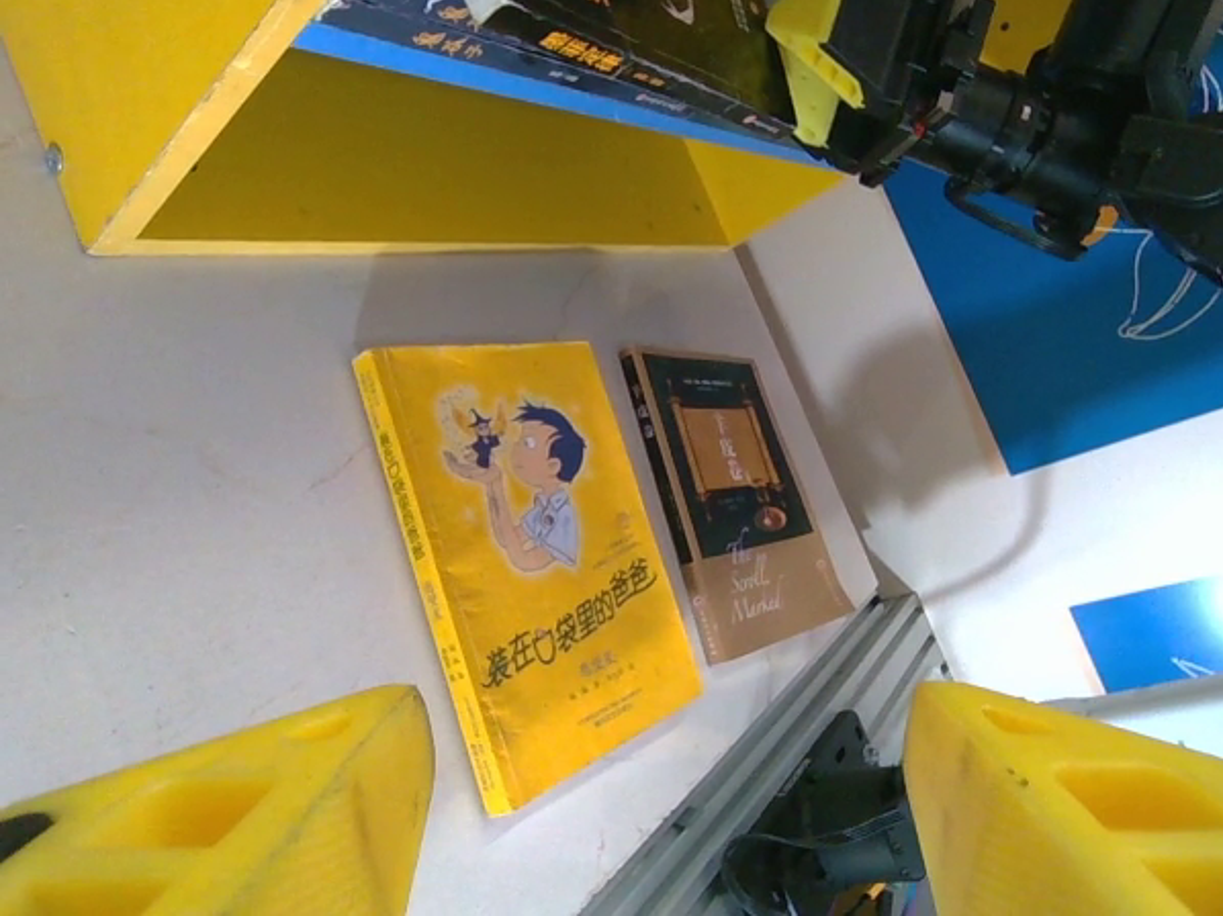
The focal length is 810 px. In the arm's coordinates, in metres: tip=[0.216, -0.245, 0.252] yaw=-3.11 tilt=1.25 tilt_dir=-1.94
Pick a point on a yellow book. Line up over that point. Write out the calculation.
Yellow book: at (524, 526)
Going straight down, the gripper lands at: (13, 885)
Offset right in the picture ≈ 0.145 m
Offset up in the picture ≈ 0.161 m
Picture right, in the arm's axes = (cos(yaw), sin(yaw)) = (cos(-3.11), sin(-3.11)) = (-1.000, -0.032)
Picture up, in the arm's axes = (-sin(yaw), cos(yaw)) = (0.032, -1.000)
Move = offset right × picture right + offset up × picture up = 0.145 × (-1.000, -0.032) + 0.161 × (0.032, -1.000) = (-0.140, -0.166) m
Target = tip + move = (0.216, -0.245) + (-0.140, -0.166) = (0.076, -0.411) m
Length of the move = √((-0.140)² + (-0.166)²) = 0.217 m
Lined up before the move (within 0.02 m)? 0.217 ≥ 0.02, so no
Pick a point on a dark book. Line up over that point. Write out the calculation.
Dark book: at (657, 11)
Going straight down, the gripper lands at: (13, 885)
Offset right in the picture ≈ 0.047 m
Offset up in the picture ≈ 0.283 m
Picture right, in the arm's axes = (cos(yaw), sin(yaw)) = (cos(-3.11), sin(-3.11)) = (-1.000, -0.032)
Picture up, in the arm's axes = (-sin(yaw), cos(yaw)) = (0.032, -1.000)
Move = offset right × picture right + offset up × picture up = 0.047 × (-1.000, -0.032) + 0.283 × (0.032, -1.000) = (-0.038, -0.285) m
Target = tip + move = (0.216, -0.245) + (-0.038, -0.285) = (0.178, -0.530) m
Length of the move = √((-0.038)² + (-0.285)²) = 0.288 m
Lined up before the move (within 0.02 m)? 0.288 ≥ 0.02, so no
